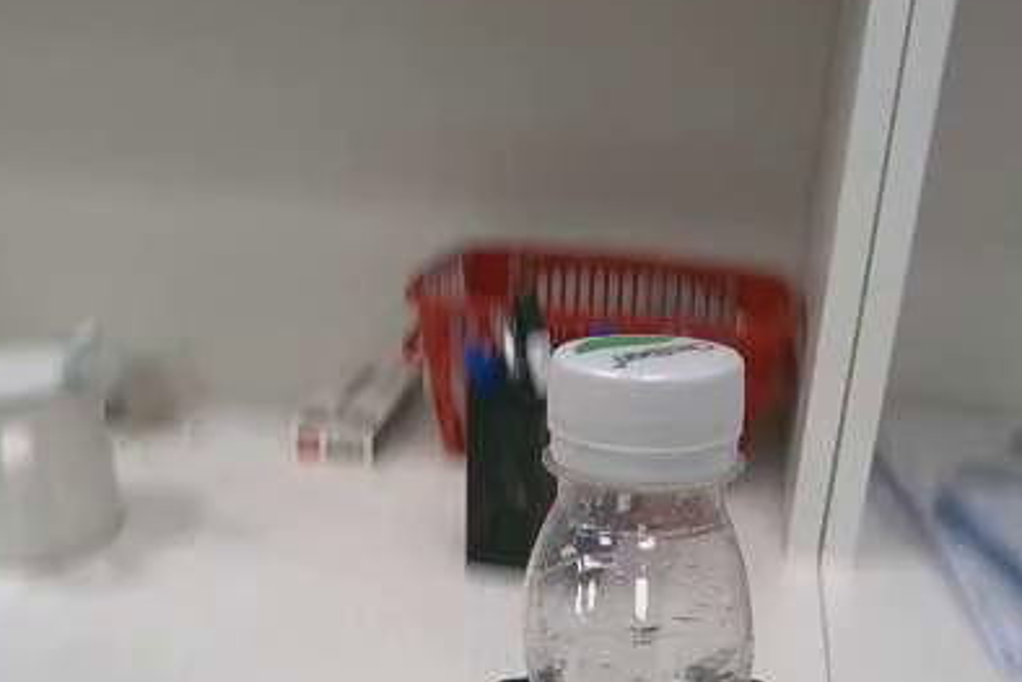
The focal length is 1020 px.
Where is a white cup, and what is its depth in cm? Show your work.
Position in the image: (14, 442)
Endpoints: (1, 349), (35, 565)
Apparent size = sqrt((35 - 1)^2 + (565 - 349)^2) = 219 px
Actual size: about 11.0 cm
Distance from the camera = focal length * actual size / apparent size = 1020 * 11.0 / 219 = 51.2 cm
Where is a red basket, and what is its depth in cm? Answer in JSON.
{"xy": [592, 291], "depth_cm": 75.9}
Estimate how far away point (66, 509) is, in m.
0.519
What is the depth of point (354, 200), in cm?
77.6
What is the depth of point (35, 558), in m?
0.516
